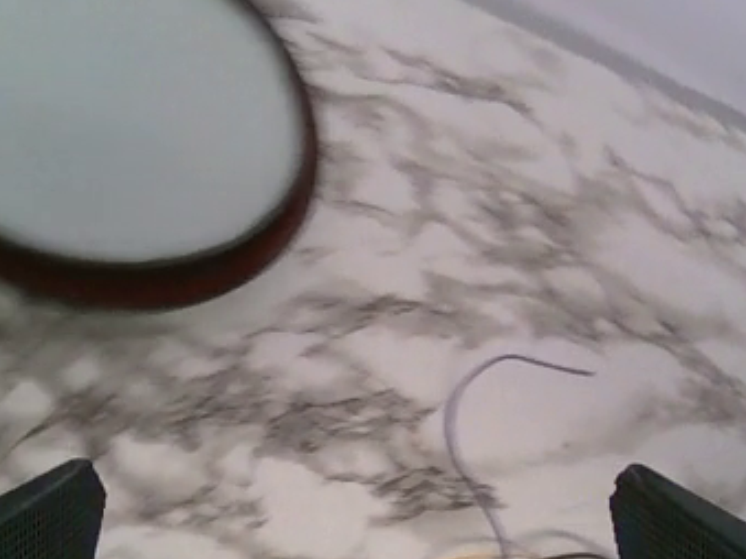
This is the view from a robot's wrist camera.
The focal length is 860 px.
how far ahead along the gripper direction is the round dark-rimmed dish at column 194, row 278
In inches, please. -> 6.7 in
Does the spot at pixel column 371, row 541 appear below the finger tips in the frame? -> yes
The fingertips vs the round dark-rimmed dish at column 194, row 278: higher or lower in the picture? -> lower
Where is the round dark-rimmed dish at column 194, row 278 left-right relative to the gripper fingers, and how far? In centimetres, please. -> left by 6.4 cm
